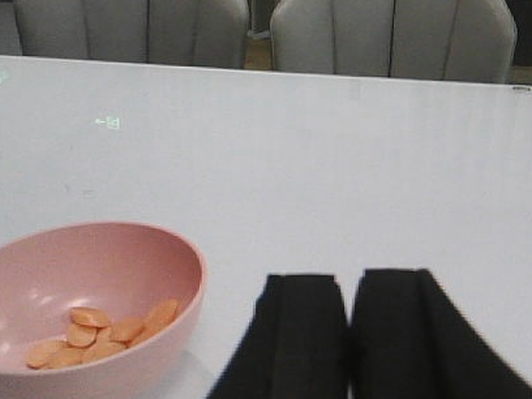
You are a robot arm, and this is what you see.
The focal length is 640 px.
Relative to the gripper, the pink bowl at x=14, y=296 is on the left.
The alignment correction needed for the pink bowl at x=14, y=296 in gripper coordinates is 7.1 inches left and 5.2 inches down.
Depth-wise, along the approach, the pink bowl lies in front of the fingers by 8.0 inches.
